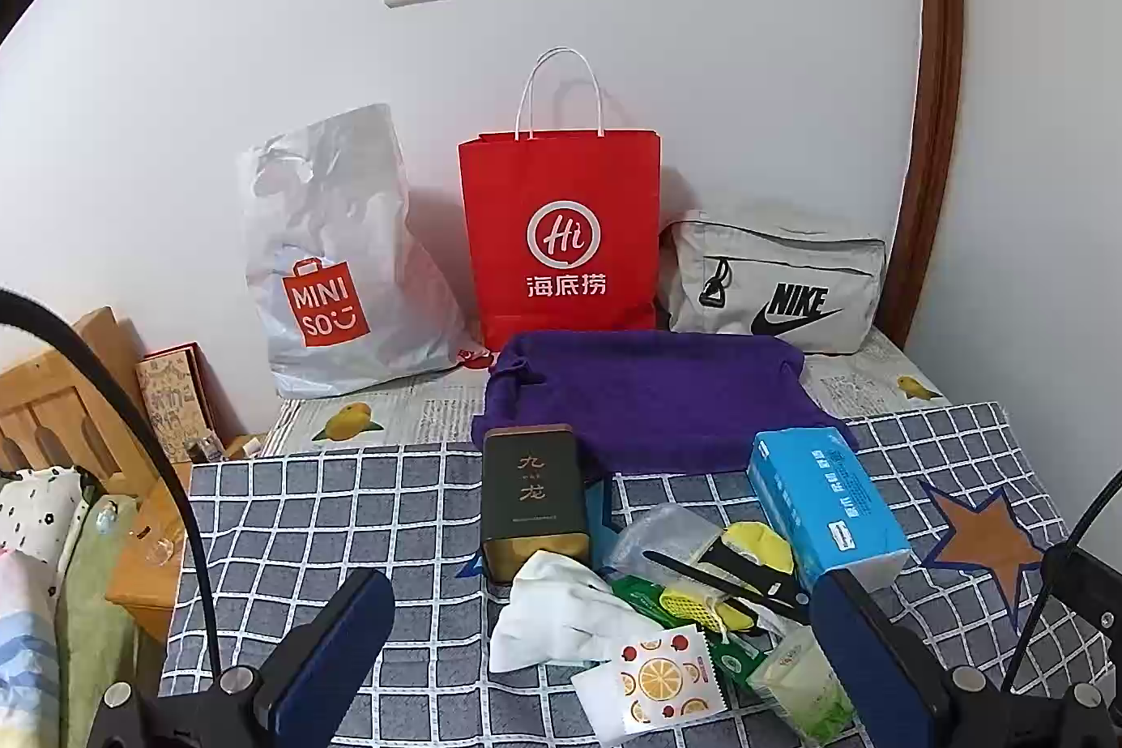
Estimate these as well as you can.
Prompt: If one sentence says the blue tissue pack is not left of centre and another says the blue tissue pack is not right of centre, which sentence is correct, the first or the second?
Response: The first.

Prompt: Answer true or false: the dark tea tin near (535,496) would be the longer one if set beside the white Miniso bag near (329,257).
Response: False.

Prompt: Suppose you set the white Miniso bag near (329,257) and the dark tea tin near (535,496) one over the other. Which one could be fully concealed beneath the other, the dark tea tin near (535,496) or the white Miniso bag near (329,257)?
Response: The dark tea tin.

